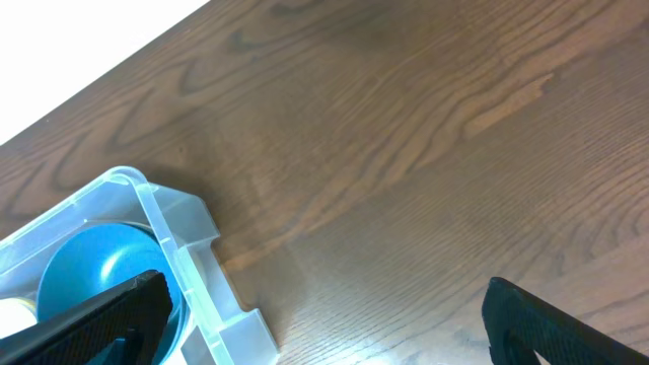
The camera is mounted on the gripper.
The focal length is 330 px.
In the real scene, point (x=596, y=287) and point (x=454, y=173) are separated by 18.9 centimeters, point to point.
From where the picture was taken, point (x=260, y=303) is about 41.5 centimeters away.
Measured from the camera, point (x=454, y=173) is 38.5 centimeters away.
Seen from the camera, point (x=282, y=228) lies at a depth of 41.8 centimeters.
Relative to the camera, point (x=381, y=52) sits at a depth of 41.2 centimeters.
Between point (x=347, y=28) and point (x=469, y=239), the distance is 30.0 centimeters.
Point (x=260, y=303) and point (x=381, y=52) sit about 35.2 centimeters from each other.
